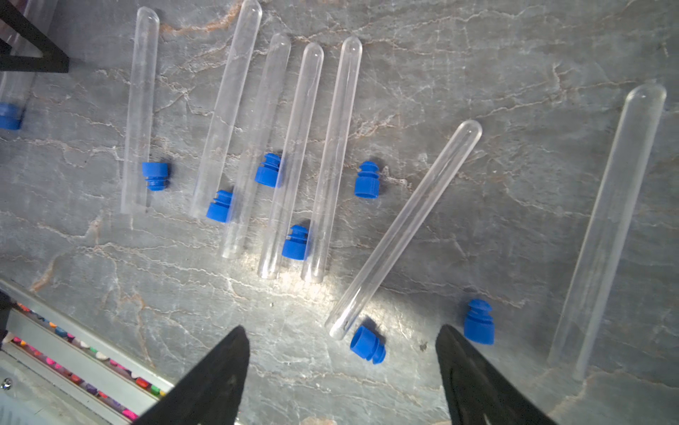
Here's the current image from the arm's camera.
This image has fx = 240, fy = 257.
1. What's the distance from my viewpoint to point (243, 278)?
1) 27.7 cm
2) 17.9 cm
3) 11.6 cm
2
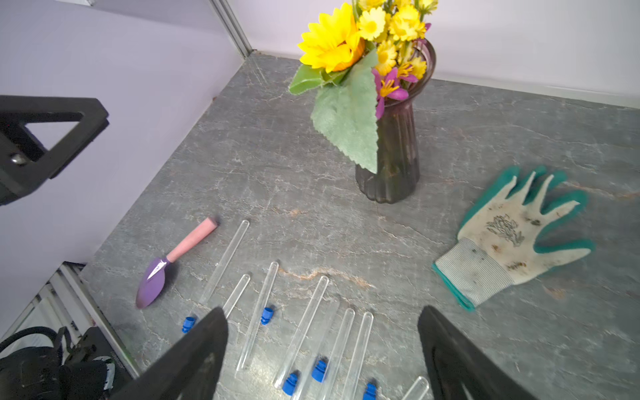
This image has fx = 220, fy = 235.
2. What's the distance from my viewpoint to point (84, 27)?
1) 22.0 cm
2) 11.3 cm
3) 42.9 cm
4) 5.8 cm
3
